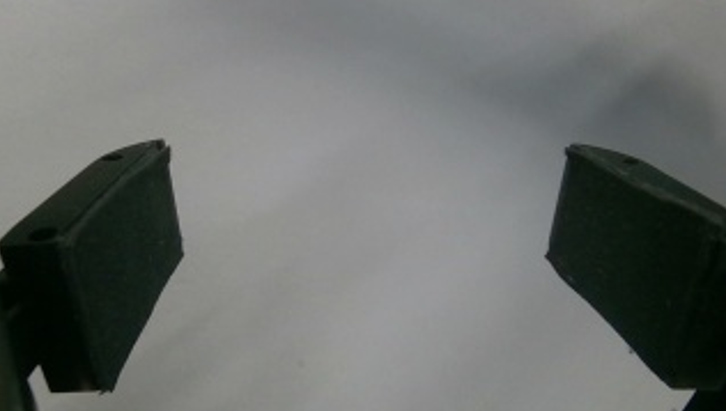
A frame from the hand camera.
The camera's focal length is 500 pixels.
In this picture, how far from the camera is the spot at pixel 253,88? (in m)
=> 0.190 meters
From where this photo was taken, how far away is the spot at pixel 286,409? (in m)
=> 0.144 meters
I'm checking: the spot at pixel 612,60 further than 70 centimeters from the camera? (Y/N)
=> N
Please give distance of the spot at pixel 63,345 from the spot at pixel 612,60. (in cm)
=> 30.4 centimeters
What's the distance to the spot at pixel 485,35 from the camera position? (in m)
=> 0.257 meters
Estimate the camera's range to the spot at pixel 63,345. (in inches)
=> 2.8 inches
